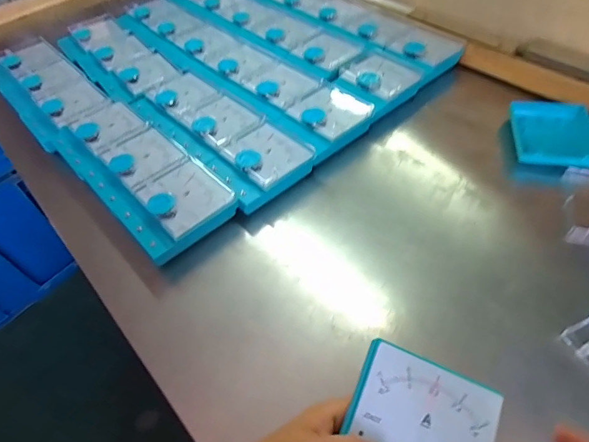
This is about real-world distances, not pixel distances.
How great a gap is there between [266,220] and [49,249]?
1111 millimetres

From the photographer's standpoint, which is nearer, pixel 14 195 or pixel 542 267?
pixel 542 267

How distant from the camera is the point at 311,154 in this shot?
49.2 cm

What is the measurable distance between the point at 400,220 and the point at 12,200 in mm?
1177

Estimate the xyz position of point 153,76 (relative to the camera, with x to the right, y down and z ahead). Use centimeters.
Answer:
(-22.6, -23.2, 63.9)

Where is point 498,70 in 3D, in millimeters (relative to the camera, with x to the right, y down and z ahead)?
(318, -235, 605)

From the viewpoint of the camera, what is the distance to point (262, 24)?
70.4 centimetres

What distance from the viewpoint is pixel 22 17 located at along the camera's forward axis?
918 mm

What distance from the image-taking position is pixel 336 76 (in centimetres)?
59.6

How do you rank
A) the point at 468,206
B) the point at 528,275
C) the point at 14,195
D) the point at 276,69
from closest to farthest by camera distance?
the point at 528,275 < the point at 468,206 < the point at 276,69 < the point at 14,195

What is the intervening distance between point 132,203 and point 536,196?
483 millimetres

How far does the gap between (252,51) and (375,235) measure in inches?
15.19

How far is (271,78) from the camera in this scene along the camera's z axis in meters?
0.605

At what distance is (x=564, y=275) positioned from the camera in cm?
39.2

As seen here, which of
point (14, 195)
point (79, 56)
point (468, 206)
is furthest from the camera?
point (14, 195)

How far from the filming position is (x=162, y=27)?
2.419ft

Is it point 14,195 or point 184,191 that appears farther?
point 14,195

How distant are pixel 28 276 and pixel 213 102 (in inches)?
42.86

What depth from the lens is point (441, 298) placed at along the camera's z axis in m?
0.405

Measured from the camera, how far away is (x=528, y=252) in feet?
1.365

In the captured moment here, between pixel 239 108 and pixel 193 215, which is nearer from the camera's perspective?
pixel 193 215

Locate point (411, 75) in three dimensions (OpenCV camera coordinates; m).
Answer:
(0.174, -0.216, 0.581)

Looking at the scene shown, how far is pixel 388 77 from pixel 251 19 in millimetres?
301
